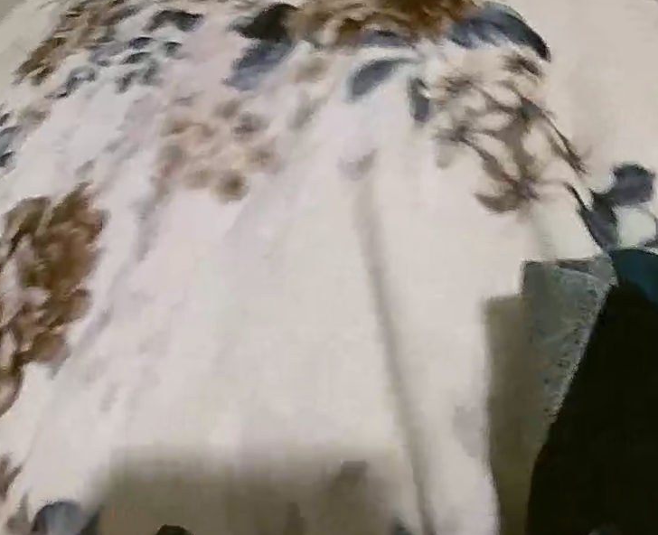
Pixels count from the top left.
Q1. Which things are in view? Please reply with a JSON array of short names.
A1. ["floral cloth", "speckled grey item", "black item"]

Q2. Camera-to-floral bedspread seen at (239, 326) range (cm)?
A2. 21.7cm.

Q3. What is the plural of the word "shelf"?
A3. The plural of "shelf" is "shelves".

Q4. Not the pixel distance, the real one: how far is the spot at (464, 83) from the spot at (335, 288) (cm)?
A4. Approximately 13.7cm.

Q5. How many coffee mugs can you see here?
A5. There are no coffee mugs in view.

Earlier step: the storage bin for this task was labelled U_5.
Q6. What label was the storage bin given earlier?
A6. It was labelled U_5.

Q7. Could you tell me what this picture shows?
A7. It is a blurry view of a pale cloth printed with brown and blue-grey flowers and leaves, with a speckled grey item and a black item at the right.

